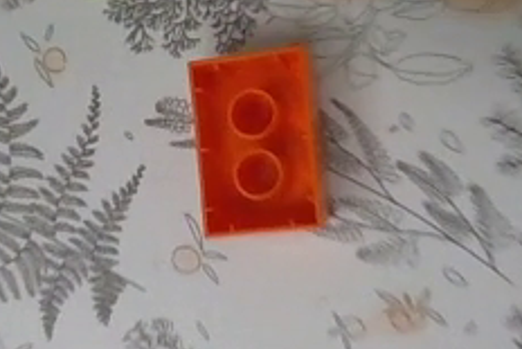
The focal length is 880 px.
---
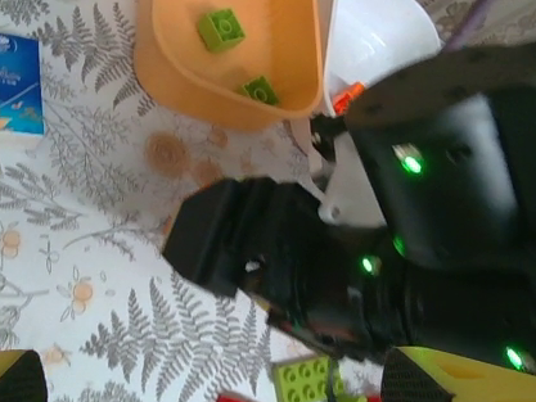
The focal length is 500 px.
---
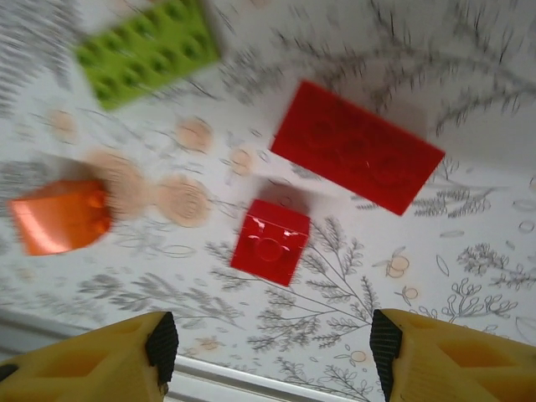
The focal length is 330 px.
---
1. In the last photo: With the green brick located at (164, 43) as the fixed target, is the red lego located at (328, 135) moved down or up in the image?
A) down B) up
B
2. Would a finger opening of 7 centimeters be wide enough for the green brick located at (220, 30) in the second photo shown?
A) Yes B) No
A
